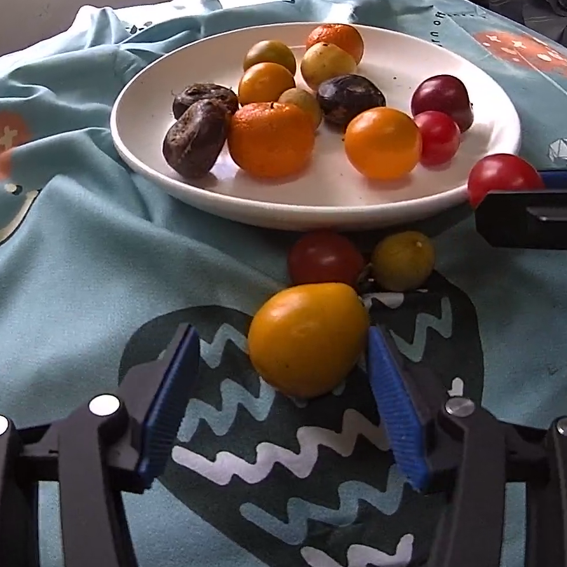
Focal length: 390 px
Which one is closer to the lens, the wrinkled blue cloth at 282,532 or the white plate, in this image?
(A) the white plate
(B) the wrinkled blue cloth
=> B
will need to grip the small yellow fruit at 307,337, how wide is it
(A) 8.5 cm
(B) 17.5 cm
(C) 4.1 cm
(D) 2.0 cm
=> C
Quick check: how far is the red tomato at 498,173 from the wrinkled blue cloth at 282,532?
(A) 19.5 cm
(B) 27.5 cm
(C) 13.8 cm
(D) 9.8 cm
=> C
